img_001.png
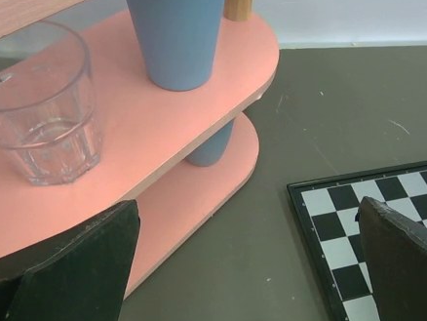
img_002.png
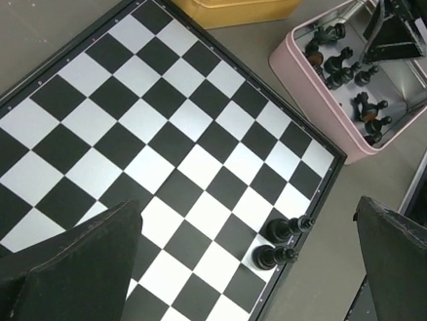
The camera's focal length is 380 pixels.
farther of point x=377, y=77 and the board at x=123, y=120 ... point x=377, y=77
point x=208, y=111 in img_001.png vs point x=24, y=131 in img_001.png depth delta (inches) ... 4.1
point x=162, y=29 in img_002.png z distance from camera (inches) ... 16.8
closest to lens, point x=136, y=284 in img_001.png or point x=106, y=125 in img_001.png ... point x=106, y=125 in img_001.png
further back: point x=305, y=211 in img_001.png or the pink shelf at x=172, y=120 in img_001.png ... point x=305, y=211 in img_001.png
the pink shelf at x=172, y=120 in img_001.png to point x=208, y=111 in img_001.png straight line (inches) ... 1.3
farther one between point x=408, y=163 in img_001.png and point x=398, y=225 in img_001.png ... point x=408, y=163 in img_001.png
